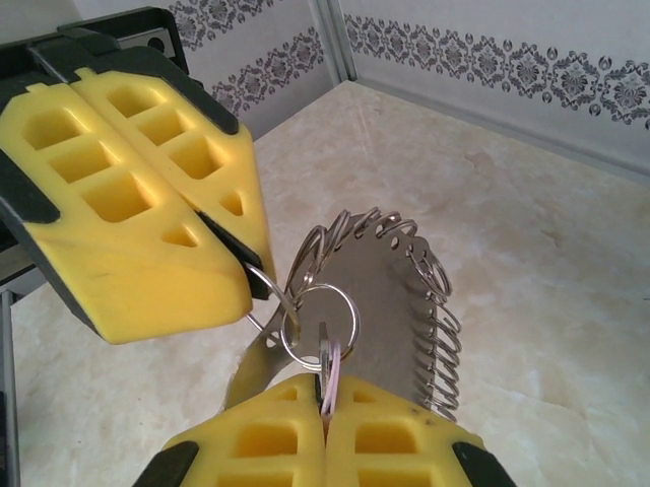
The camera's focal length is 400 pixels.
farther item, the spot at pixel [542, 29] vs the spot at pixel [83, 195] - The spot at pixel [542, 29]
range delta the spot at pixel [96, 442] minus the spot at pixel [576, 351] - 0.083 m
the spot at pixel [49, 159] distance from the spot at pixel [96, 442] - 0.450 m
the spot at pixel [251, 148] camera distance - 0.095 m
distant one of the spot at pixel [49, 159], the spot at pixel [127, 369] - The spot at pixel [127, 369]
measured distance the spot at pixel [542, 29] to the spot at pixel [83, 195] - 0.532 m
